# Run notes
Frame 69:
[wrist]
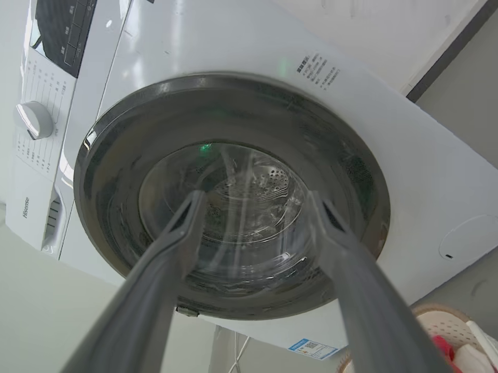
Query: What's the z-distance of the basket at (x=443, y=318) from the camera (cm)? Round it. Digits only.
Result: 41
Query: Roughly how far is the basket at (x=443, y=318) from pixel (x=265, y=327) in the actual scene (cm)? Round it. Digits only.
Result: 36
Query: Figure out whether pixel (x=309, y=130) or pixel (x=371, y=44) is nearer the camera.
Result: pixel (x=309, y=130)
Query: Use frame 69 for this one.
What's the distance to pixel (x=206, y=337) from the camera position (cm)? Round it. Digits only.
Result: 144
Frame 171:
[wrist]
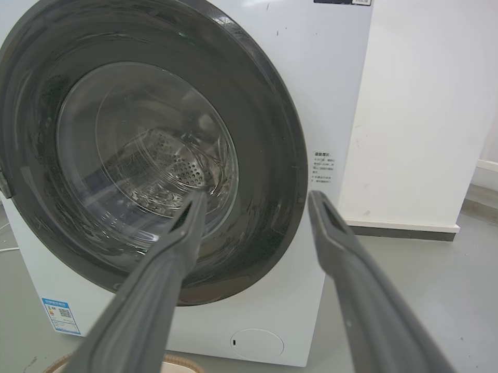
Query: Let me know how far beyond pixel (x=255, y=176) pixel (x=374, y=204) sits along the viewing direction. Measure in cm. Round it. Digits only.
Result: 64
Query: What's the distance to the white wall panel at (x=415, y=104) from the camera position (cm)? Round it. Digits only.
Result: 84
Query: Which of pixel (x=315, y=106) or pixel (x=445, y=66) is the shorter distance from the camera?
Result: pixel (x=315, y=106)
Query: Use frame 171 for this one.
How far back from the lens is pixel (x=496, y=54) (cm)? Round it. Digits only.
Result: 73
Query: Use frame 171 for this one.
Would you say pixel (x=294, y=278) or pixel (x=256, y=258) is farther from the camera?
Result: pixel (x=294, y=278)
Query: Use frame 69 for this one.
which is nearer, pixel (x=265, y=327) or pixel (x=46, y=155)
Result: pixel (x=46, y=155)
